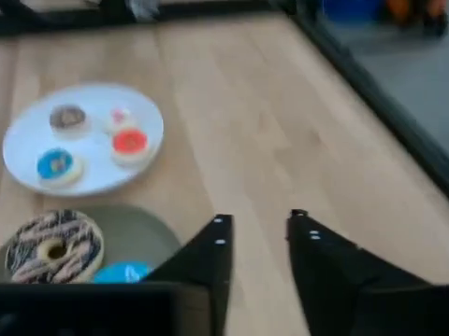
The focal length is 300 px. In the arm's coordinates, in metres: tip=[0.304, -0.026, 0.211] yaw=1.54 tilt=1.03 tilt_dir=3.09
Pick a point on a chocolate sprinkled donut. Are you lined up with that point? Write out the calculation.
Chocolate sprinkled donut: at (55, 251)
Going straight down, the gripper lands at: (231, 333)
Offset right in the picture ≈ -0.169 m
Offset up in the picture ≈ 0.062 m
Picture right, in the arm's axes = (cos(yaw), sin(yaw)) = (cos(1.54), sin(1.54)) = (0.031, 1.000)
Picture up, in the arm's axes = (-sin(yaw), cos(yaw)) = (-1.000, 0.031)
Move = offset right × picture right + offset up × picture up = -0.169 × (0.031, 1.000) + 0.062 × (-1.000, 0.031) = (-0.067, -0.167) m
New position = tip + move = (0.304, -0.026) + (-0.067, -0.167) = (0.237, -0.193) m
Distance to move = √((-0.067)² + (-0.167)²) = 0.180 m
Lined up (within 0.02 m)? 0.180 ≥ 0.02, so no
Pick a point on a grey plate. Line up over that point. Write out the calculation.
Grey plate: at (140, 241)
Going straight down, the gripper lands at: (231, 333)
Offset right in the picture ≈ -0.098 m
Offset up in the picture ≈ 0.085 m
Picture right, in the arm's axes = (cos(yaw), sin(yaw)) = (cos(1.54), sin(1.54)) = (0.031, 1.000)
Picture up, in the arm's axes = (-sin(yaw), cos(yaw)) = (-1.000, 0.031)
Move = offset right × picture right + offset up × picture up = -0.098 × (0.031, 1.000) + 0.085 × (-1.000, 0.031) = (-0.088, -0.095) m
New position = tip + move = (0.304, -0.026) + (-0.088, -0.095) = (0.216, -0.121) m
Distance to move = √((-0.088)² + (-0.095)²) = 0.129 m
Already lined up (within 0.02 m)? 0.129 ≥ 0.02, so no
